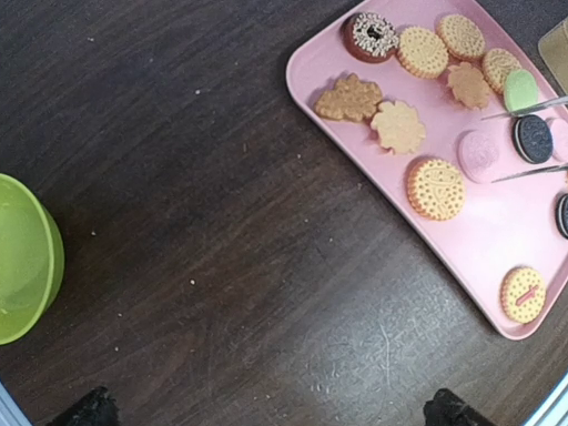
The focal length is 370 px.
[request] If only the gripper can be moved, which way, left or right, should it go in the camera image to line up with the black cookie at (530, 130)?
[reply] Right
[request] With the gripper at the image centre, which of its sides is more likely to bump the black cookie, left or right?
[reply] Right
